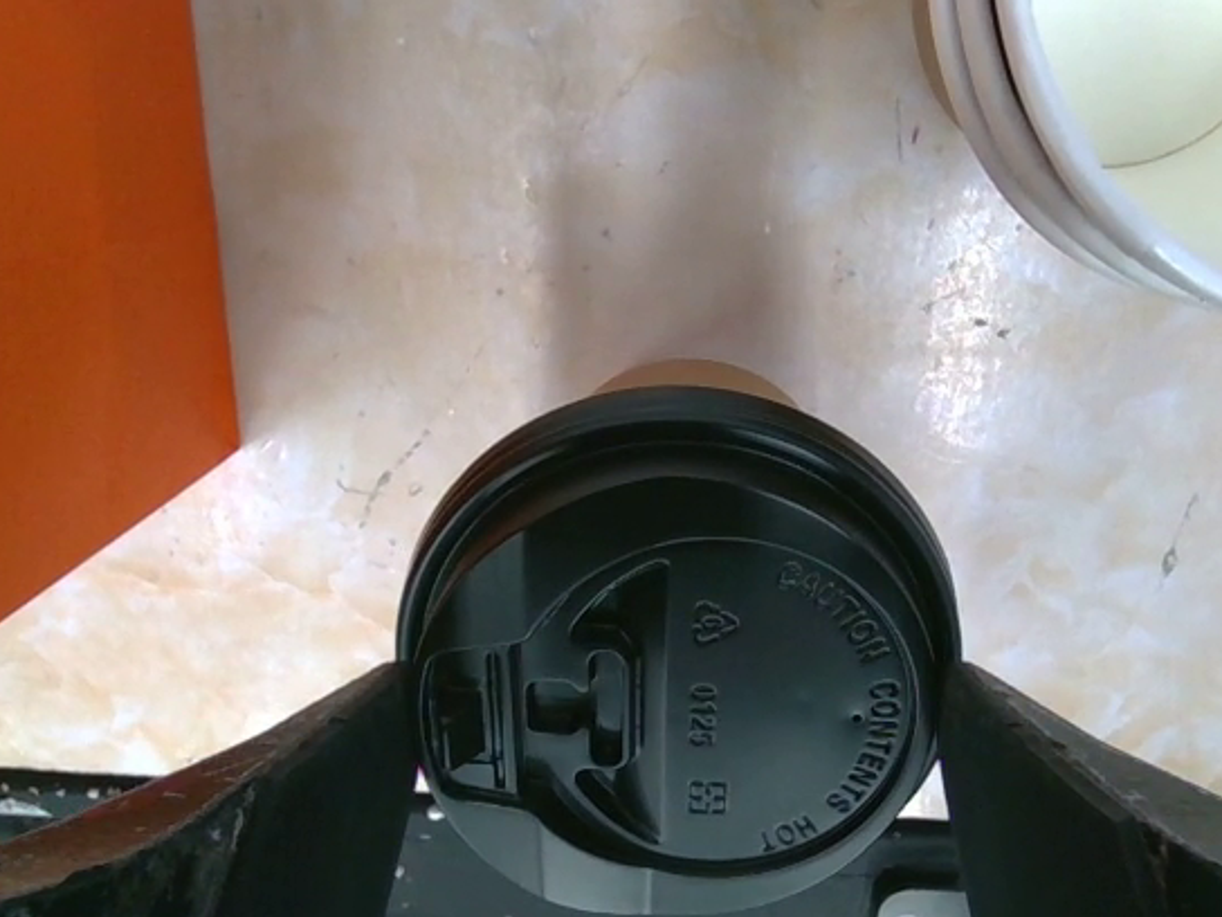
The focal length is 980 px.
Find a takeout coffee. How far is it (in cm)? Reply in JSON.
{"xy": [681, 675], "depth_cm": 13.4}
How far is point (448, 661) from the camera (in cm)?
13.4
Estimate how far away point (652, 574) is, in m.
0.130
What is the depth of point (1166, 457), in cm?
23.3
